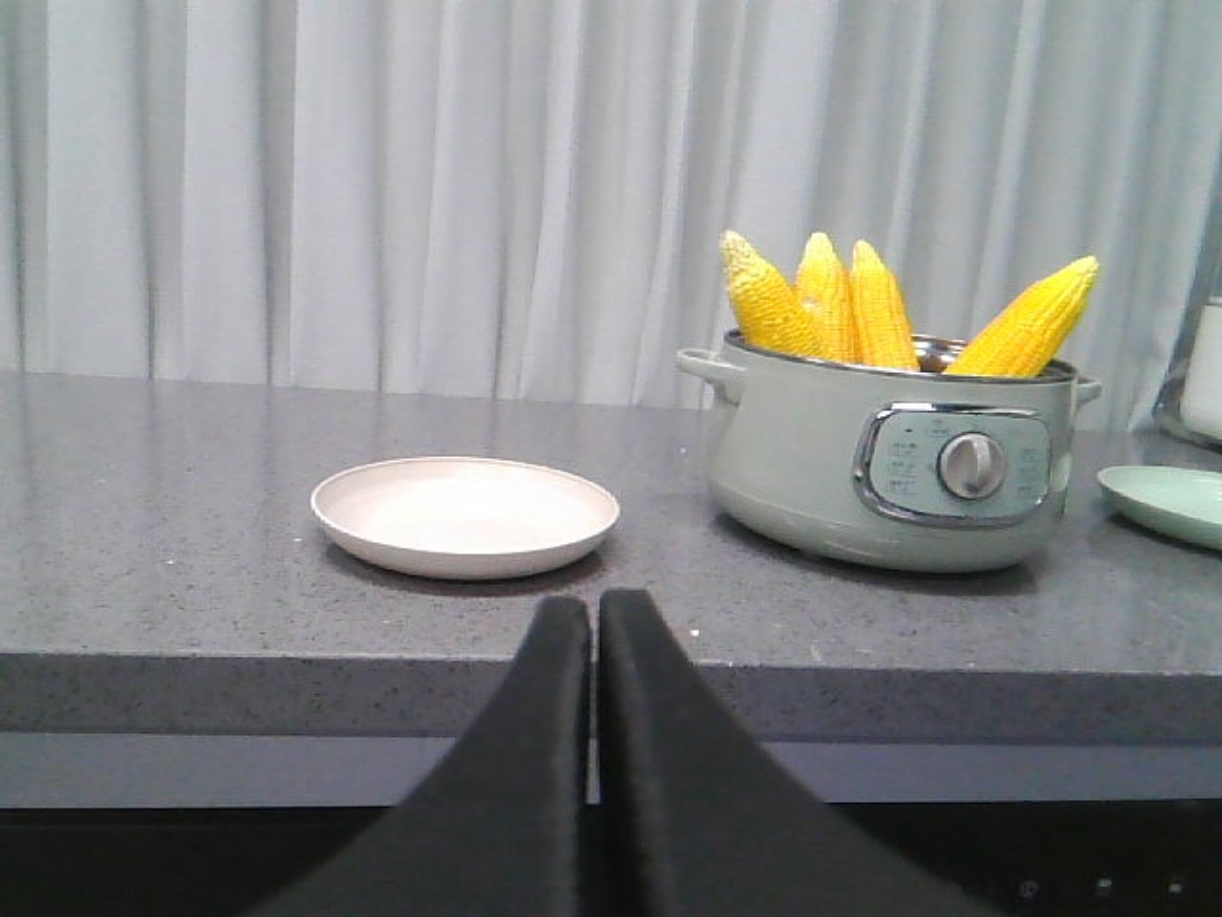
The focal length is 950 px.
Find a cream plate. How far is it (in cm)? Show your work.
Pixel: (443, 516)
Edges: (319, 518), (615, 518)
Size in the image = 615 − 319 = 296 px
True size ≈ 18.1 cm
Depth = focal length × true size ÷ size in the image = 950 × 18.1 ÷ 296 = 58.1 cm
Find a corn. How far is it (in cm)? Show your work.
Pixel: (1028, 333)
Edges: (1010, 306), (1055, 350)
Size in the image = √((1055 − 1010)² + (350 − 306)²) = 63 px
True size ≈ 4.5 cm
Depth = focal length × true size ÷ size in the image = 950 × 4.5 ÷ 63 = 67.9 cm
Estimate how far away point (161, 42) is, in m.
0.954
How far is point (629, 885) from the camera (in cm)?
6.9
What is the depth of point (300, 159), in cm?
96.9
